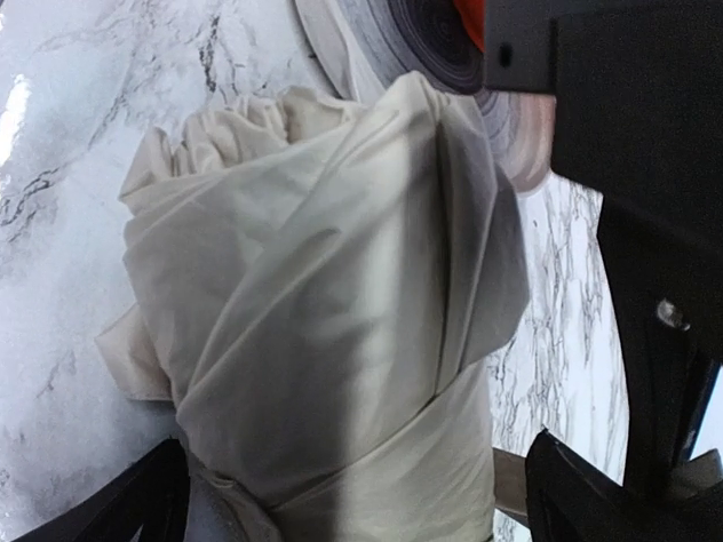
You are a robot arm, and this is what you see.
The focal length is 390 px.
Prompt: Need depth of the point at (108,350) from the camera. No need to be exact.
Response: 9 cm

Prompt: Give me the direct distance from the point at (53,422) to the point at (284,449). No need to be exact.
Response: 6 cm

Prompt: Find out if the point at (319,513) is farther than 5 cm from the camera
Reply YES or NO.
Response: YES

